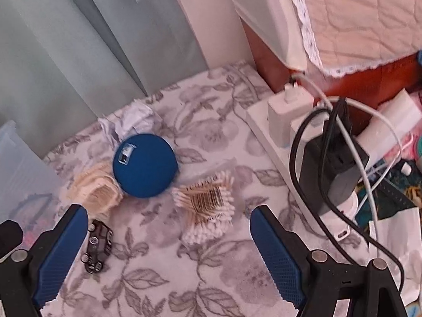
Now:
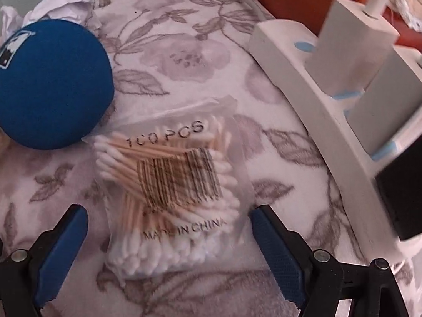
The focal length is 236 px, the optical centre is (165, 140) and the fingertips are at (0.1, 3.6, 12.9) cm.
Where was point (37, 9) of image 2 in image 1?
[125, 123]
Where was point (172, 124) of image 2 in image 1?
[205, 177]
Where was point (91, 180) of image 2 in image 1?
[172, 208]
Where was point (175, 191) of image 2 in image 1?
[206, 206]
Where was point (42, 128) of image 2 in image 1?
[146, 187]
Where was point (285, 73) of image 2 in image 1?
[262, 137]
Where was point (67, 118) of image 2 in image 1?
[158, 182]
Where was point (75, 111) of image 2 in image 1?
[161, 178]
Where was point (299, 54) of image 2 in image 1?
[267, 125]
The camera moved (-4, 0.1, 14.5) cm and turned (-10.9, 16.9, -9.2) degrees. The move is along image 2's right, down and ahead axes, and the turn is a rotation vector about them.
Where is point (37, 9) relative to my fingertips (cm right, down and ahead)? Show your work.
Same point in image 1: (125, 123)
Lens distortion: too large to triangulate
Estimated depth ≈ 13.7 cm
Right of the camera ≈ -9.5 cm
Down from the camera ≈ -9.7 cm
Offset = (right, down, depth) - fingertips = (-9.5, -9.7, 13.7) - (0.1, 3.6, 12.9) = (-9.6, -13.3, 0.8) cm
If I closed now, would that point be between the fingertips? no
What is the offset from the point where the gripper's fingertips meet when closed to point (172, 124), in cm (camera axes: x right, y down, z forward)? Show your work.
Same point in image 1: (205, 177)
Lens distortion: small
Without the rotation = (205, 177) rotated by (10.9, -16.9, 9.2) degrees = (132, 132)
Parallax in x = 132 - 172 = -40 px
Pixels from centre = 132 - 165 = -33 px
Depth = (focal length × move right - pixels from centre × move ahead) / parallax = (236 × (-4) - (-33) × 14.5) / (-40) = (-944 - (-478.5)) / (-40) = -465.5 / (-40) = 11.6 cm
Right of the camera = (x - centre x) × depth / focal length = (172 - 165) × 11.6 / 236 = 0.3 cm
Down from the camera = (y - centre y) × depth / focal length = (124 - 140) × 11.6 / 236 = -0.8 cm
Offset = (right, down, depth) - fingertips = (0.3, -0.8, 11.6) - (0.1, 3.6, 12.9) = (0.2, -4.4, -1.3) cm
If I closed now, would that point be between the fingertips? no
